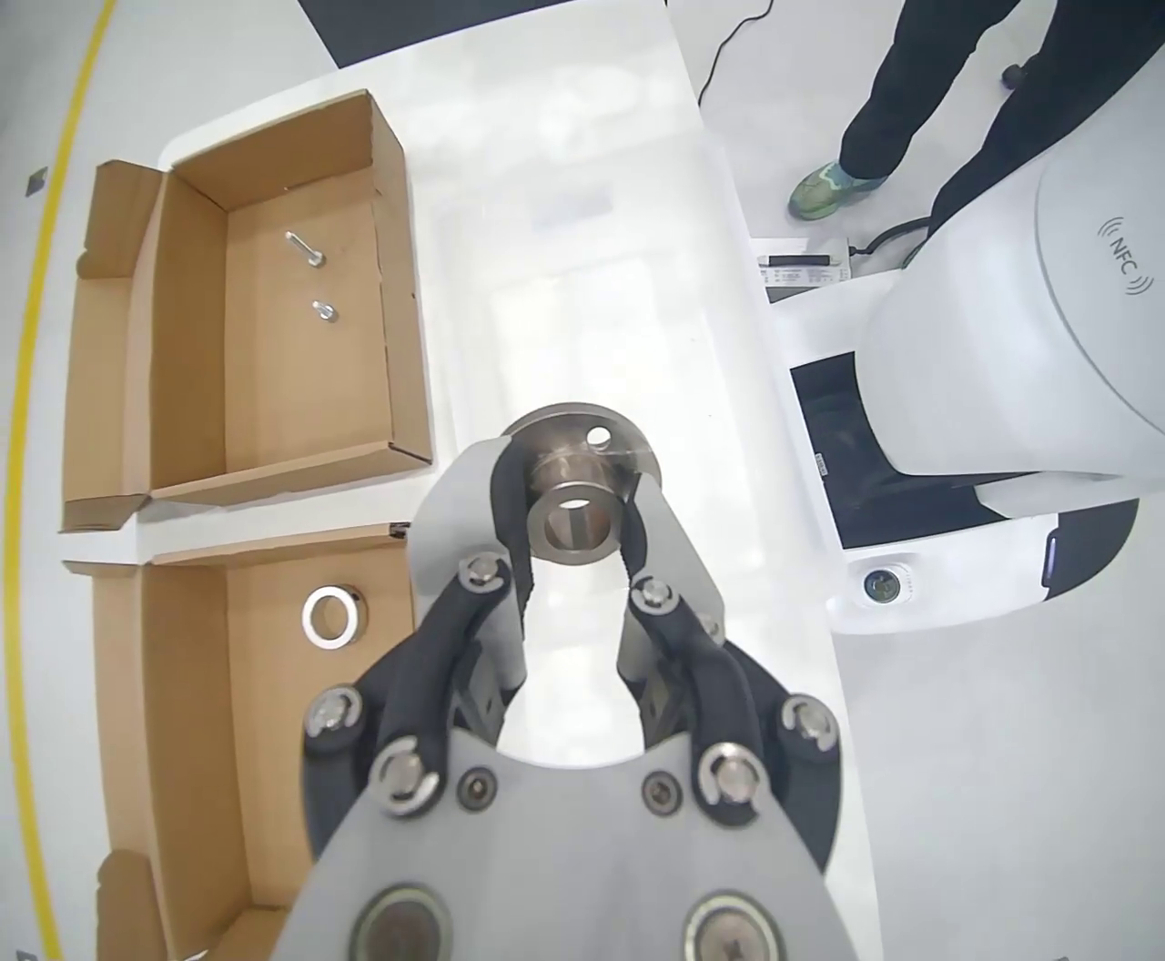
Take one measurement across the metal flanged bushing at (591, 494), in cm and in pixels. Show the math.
Real size ≈ 5.0 cm
Edge pixels: (572, 403), (605, 556)
Apparent size = √((605 - 572)² + (556 - 403)²) = 157 px
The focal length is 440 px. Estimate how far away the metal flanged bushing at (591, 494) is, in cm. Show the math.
Depth = focal length × real size / apparent size = 440 × 5.0 / 157 = 14.0 cm
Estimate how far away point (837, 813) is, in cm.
6.2
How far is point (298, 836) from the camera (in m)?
0.338
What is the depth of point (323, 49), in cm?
143.5
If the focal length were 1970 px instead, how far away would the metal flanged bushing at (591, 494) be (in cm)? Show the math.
Depth = focal length × real size / apparent size = 1970 × 5.0 / 157 = 62.7 cm
